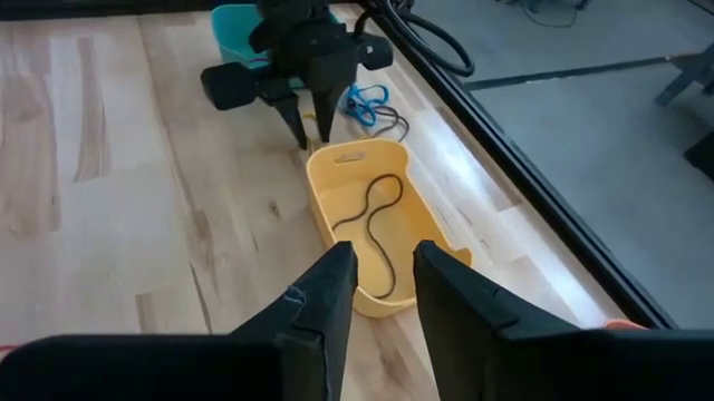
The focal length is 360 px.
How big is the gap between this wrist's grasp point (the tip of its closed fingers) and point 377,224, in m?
0.249

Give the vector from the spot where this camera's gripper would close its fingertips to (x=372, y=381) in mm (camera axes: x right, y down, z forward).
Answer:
(2, 122, 166)

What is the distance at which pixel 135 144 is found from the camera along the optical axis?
36.7 cm

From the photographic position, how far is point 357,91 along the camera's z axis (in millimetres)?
466

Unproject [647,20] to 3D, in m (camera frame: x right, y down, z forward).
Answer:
(2.572, -1.553, 3.164)

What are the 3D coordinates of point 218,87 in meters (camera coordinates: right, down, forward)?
(-0.120, -0.096, 0.318)

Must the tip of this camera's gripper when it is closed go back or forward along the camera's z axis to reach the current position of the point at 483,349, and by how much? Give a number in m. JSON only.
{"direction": "back", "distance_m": 0.045}

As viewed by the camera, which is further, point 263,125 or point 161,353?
point 263,125

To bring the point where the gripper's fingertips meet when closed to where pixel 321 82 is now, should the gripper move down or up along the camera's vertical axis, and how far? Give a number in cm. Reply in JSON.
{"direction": "up", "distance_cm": 11.8}

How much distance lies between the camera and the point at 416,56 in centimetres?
54.0

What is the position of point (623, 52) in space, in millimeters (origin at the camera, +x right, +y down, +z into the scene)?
(2028, -1092, 2720)

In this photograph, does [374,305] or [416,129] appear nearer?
[374,305]

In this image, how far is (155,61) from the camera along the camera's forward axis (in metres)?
0.446

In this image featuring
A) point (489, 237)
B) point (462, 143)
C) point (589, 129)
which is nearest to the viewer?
point (489, 237)

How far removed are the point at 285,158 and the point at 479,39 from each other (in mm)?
2488

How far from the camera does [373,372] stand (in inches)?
10.99

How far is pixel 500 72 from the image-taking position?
224.2 cm

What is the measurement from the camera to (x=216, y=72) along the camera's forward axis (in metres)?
0.324

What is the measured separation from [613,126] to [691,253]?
2.750 feet

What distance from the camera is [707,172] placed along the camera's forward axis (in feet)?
6.511

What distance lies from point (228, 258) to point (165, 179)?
107mm

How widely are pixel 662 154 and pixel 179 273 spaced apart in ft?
8.501

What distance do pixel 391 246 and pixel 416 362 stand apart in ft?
0.338

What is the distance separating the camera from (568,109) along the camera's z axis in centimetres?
214.4

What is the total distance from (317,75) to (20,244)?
27.5 centimetres

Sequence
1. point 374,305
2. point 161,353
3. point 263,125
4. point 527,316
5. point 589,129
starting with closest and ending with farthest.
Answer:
point 161,353, point 527,316, point 374,305, point 263,125, point 589,129

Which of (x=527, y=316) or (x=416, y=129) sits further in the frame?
(x=416, y=129)
